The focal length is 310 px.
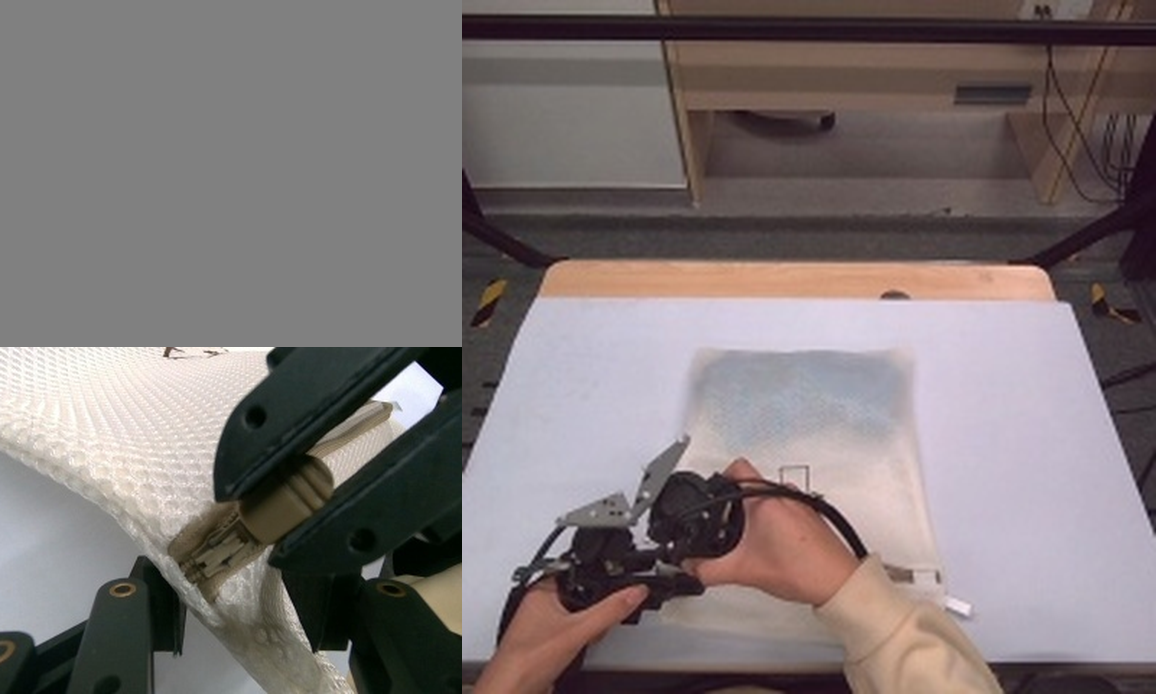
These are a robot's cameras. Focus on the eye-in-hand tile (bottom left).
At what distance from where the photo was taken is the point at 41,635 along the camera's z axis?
0.297ft

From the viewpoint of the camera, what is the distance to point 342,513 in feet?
0.141

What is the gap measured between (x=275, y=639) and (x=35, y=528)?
0.087 metres

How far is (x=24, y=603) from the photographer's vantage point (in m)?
0.092

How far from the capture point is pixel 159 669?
4.09 inches

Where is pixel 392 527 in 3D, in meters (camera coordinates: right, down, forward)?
(0.020, 0.001, 0.041)

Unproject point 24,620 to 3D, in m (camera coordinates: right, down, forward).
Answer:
(-0.063, 0.031, 0.090)

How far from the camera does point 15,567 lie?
0.311 feet

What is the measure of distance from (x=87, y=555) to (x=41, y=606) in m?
0.022

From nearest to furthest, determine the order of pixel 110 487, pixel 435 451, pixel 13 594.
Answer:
pixel 435 451, pixel 110 487, pixel 13 594

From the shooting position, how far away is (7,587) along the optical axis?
9.1 cm

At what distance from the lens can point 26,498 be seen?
0.106 metres

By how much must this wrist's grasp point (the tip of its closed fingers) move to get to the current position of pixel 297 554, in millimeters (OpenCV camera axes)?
(10, -3, -70)

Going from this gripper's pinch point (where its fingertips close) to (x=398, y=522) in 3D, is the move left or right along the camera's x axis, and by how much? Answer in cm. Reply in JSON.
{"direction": "right", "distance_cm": 2.1}

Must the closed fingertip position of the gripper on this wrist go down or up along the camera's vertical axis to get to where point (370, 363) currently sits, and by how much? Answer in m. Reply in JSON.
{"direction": "up", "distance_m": 0.027}

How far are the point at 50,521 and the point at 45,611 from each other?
0.032 m

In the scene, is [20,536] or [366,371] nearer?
[366,371]

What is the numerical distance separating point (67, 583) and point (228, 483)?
0.269 feet

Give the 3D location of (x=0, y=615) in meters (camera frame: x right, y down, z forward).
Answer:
(-0.069, 0.028, 0.087)

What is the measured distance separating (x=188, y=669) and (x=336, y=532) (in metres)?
0.089

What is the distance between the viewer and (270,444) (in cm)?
4.2

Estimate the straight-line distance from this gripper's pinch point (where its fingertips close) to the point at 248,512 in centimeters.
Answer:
6.5

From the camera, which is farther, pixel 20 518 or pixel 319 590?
pixel 20 518

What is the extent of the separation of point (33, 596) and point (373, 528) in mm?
99

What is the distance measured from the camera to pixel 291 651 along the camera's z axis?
76 millimetres

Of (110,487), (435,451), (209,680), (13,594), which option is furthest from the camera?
(209,680)

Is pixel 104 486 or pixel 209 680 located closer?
pixel 104 486
